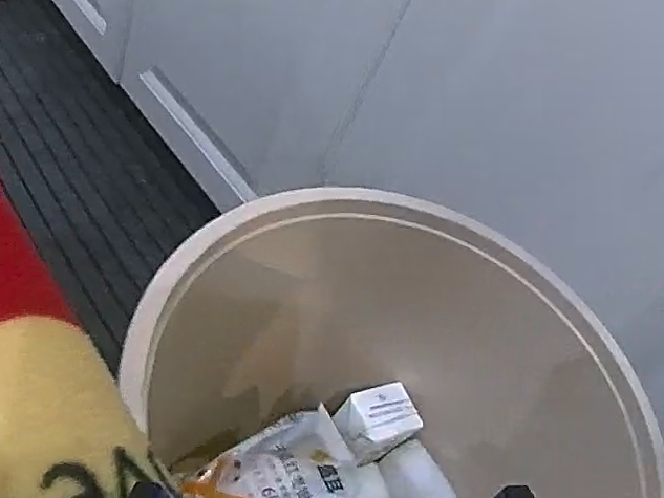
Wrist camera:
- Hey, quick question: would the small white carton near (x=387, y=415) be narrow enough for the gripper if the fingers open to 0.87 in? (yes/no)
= no
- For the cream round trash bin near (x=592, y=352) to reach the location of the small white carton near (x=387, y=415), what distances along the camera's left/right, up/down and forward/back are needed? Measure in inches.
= left 4.3, down 1.6, forward 2.9
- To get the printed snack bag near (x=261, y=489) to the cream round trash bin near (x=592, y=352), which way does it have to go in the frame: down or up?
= up
